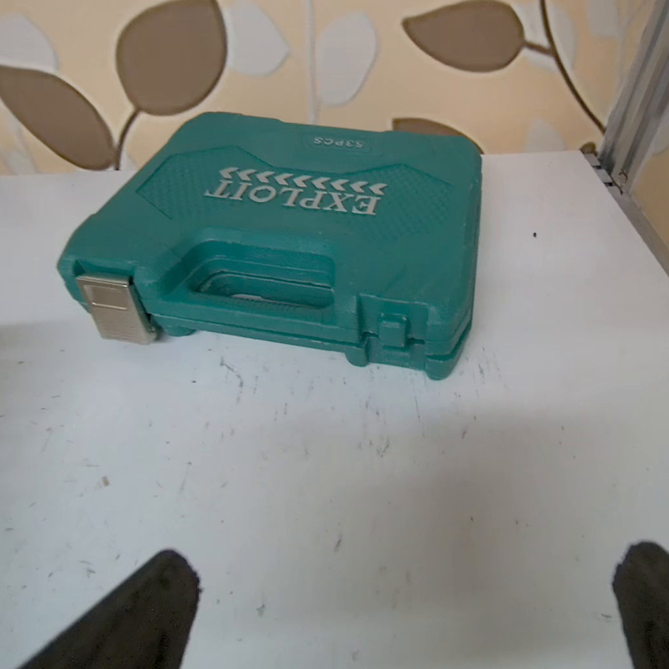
The gripper needs to line up with the green tool case at (x=278, y=243); what side-to-side move does that take? Answer in mm. Roughly is fine. Use signs: + is right. -> -72
The green tool case at (x=278, y=243): how far in front of the fingers, along the direction the hand points? Answer in mm. Roughly is fine. -> 193
How far vertically does the green tool case at (x=278, y=243) sit from the gripper's forward line, in the gripper's own frame? Answer in mm. Roughly is fine. Use signs: + is up. -> +14
